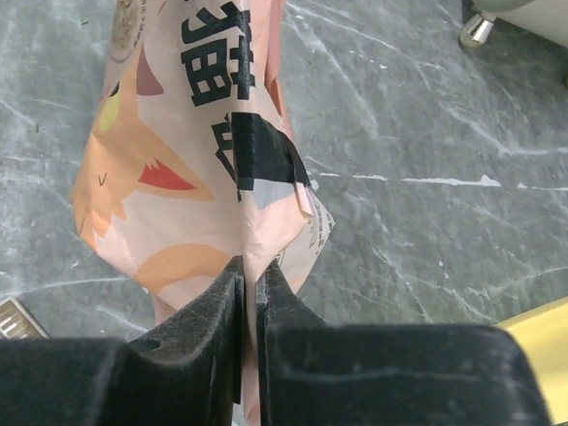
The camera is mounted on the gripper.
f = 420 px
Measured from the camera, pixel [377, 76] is 36.4 cm away.
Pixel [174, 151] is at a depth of 15.1 cm.
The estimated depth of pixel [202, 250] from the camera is 15.7 cm.
